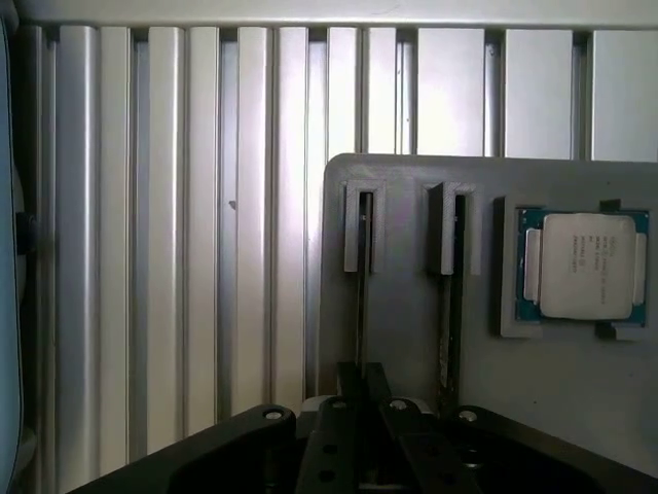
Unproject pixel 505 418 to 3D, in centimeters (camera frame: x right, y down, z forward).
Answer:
(4.4, 4.1, 9.9)

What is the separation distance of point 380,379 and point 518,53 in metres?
0.156

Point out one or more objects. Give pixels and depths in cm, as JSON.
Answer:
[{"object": "processor", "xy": [583, 267], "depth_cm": 15.9}, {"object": "ram", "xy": [361, 310], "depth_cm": 17.0}, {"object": "grey holder", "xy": [411, 340], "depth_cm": 17.2}, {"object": "slatted table", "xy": [205, 257], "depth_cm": 18.4}]

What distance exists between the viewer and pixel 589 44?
183mm

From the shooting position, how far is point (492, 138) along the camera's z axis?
0.599 feet

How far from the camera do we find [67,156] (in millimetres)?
184

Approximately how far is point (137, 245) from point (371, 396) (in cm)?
12.9

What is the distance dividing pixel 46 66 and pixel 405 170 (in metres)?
0.170

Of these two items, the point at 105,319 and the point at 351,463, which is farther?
the point at 105,319

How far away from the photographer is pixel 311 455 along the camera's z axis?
0.273ft

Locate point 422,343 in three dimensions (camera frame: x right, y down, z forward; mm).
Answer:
(40, 39, 172)

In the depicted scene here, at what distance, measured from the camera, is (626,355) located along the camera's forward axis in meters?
0.172

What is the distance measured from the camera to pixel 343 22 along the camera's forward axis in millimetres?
181

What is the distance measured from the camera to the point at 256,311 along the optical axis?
0.184 m

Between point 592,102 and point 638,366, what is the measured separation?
0.118 metres

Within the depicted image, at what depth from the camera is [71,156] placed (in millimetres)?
184

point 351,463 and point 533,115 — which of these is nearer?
point 351,463
